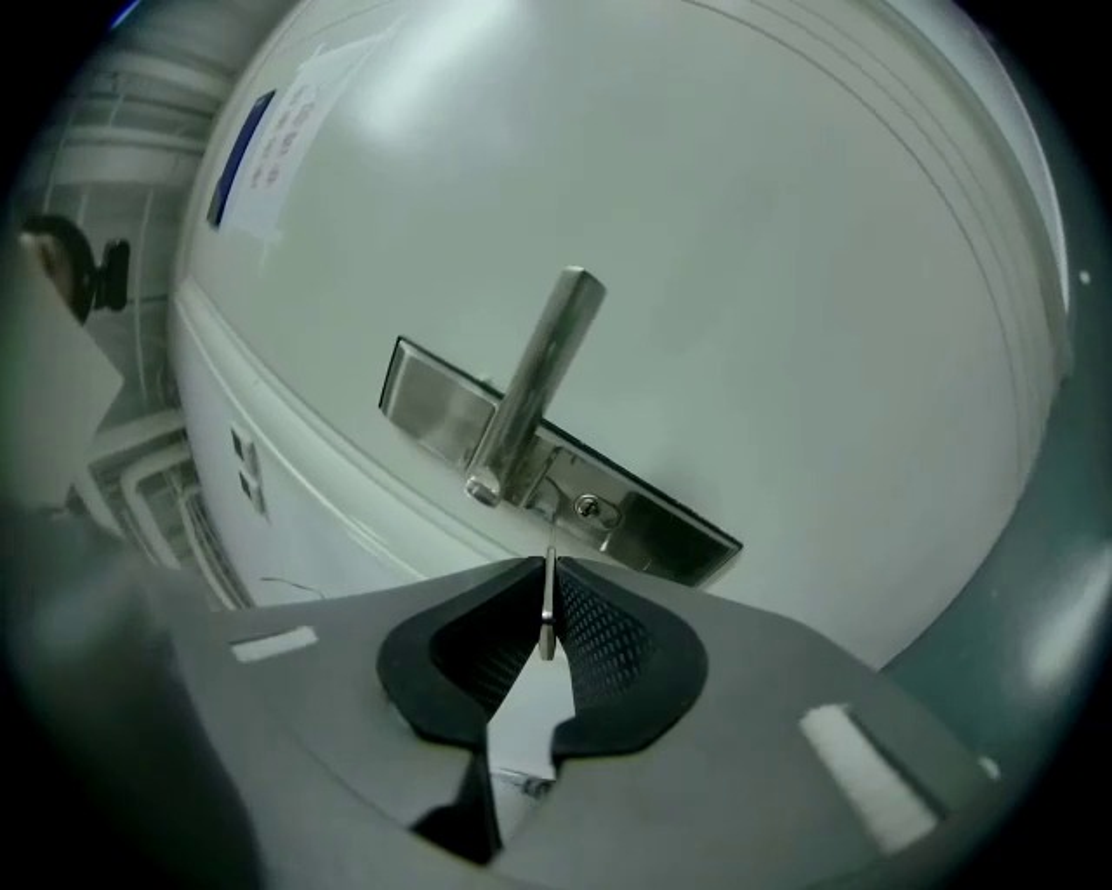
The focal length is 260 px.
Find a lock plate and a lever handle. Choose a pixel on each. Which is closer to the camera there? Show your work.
Lock plate: at (565, 484), depth ~ 18.0 cm
Lever handle: at (574, 305), depth ~ 9.7 cm
Compare the depths: 9.7 < 18.0
Closer to the camera: lever handle
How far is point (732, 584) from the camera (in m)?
0.20
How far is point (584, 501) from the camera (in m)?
0.18
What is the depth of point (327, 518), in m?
0.29
